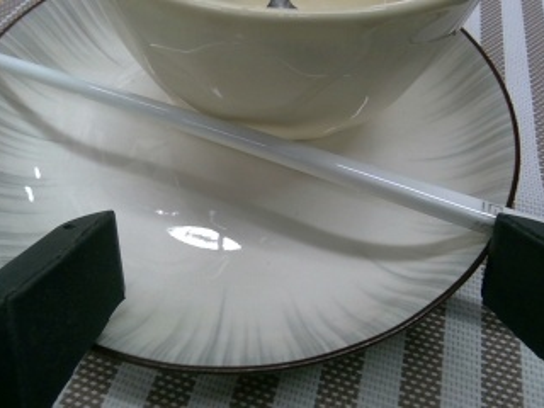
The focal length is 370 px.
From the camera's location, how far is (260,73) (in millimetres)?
85

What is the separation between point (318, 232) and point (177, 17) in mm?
75

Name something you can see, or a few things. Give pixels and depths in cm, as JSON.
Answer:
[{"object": "plate", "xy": [249, 298], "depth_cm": 10.8}, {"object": "bowl", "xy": [291, 58], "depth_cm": 8.0}]

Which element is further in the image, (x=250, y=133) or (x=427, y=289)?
(x=250, y=133)

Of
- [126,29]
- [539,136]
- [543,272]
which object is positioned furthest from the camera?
[539,136]

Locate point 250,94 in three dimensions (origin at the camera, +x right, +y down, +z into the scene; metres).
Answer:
(-0.005, -0.028, 0.093)

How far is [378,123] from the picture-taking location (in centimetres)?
14.7

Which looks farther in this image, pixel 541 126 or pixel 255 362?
pixel 541 126

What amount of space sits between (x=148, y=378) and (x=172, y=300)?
0.023 metres

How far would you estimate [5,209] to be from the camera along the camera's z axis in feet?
0.352

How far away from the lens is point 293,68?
8.3 centimetres

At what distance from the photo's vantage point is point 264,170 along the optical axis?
13.6 cm

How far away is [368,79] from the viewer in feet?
0.299

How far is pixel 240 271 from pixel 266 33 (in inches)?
2.72

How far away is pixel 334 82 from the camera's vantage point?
0.089 m

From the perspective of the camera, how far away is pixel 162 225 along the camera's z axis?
0.405ft

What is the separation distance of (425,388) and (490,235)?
0.165 feet

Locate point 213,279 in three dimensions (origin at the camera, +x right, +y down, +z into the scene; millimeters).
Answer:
(-18, 23, 113)
